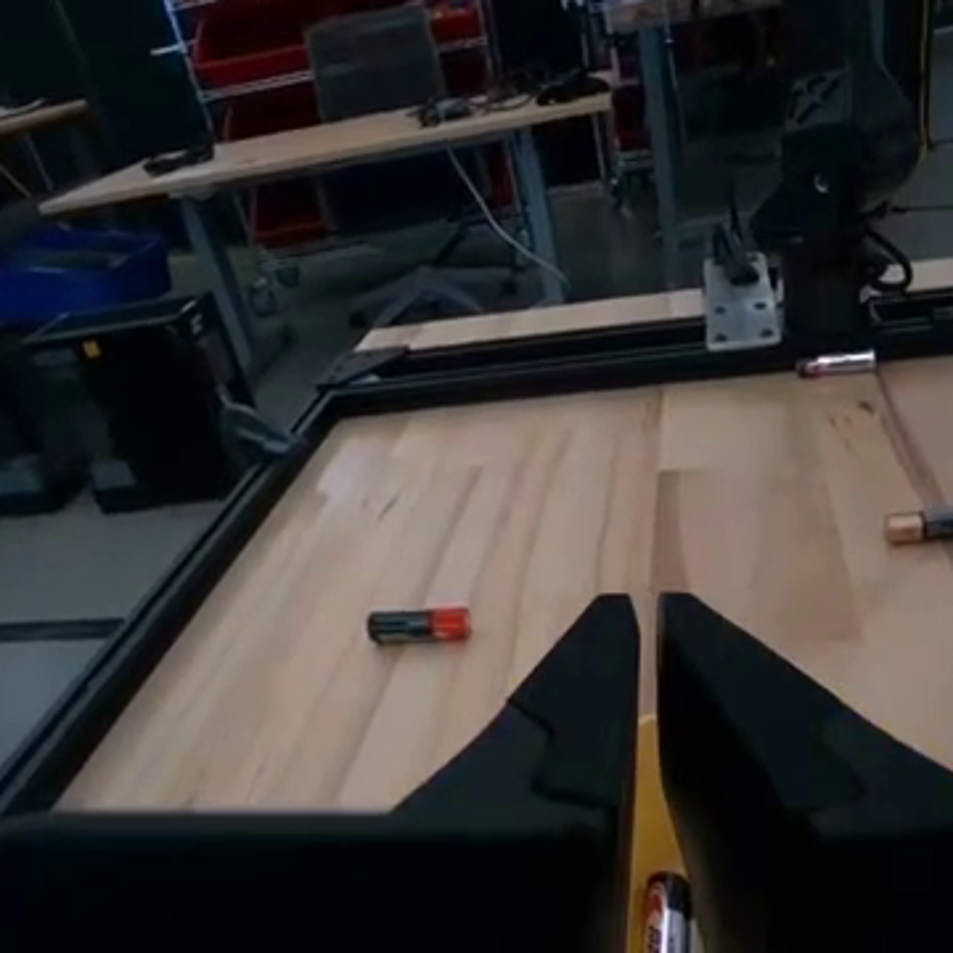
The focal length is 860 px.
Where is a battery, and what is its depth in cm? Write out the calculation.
Position in the image: (427, 623)
Edges: (368, 630), (469, 623)
Size in pixels = sqrt((469 - 368)^2 + (630 - 623)^2) = 101 px
Real size: about 5.0 cm
Depth = focal length * real size / size in pixels = 860 * 5.0 / 101 = 42.6 cm
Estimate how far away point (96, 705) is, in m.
0.402
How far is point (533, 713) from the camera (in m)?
0.072
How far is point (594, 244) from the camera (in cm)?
344.5
